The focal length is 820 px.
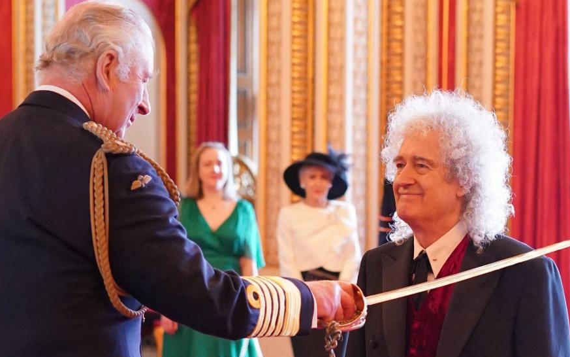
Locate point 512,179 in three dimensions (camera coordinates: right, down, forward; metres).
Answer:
(1.65, 0.01, 5.96)

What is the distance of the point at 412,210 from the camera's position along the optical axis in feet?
7.85

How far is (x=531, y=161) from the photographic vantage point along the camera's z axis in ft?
19.2

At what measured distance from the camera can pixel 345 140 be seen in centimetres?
638

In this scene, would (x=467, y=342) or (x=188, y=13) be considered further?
(x=188, y=13)

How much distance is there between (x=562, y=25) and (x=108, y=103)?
14.7 ft

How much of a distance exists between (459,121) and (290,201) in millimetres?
4172

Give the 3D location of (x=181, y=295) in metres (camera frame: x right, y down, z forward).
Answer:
(-0.24, 0.27, 1.90)

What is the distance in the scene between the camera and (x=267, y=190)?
21.9 feet

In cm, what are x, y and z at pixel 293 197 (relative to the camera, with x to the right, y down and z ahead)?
(7, 15, 655)

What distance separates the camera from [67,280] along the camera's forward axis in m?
1.88

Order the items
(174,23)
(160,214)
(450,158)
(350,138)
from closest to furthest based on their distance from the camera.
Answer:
(160,214) < (450,158) < (350,138) < (174,23)

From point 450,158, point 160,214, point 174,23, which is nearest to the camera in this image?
point 160,214

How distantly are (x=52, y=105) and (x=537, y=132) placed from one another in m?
4.54

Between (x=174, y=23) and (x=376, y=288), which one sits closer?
(x=376, y=288)

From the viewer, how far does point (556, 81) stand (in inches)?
228

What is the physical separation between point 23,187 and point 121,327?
404 millimetres

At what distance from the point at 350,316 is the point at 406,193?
420 mm

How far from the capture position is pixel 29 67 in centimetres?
591

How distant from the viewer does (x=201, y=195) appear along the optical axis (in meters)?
5.65

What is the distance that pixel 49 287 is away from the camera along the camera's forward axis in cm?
187

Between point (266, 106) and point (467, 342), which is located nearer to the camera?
point (467, 342)

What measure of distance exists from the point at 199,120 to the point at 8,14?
2.06m
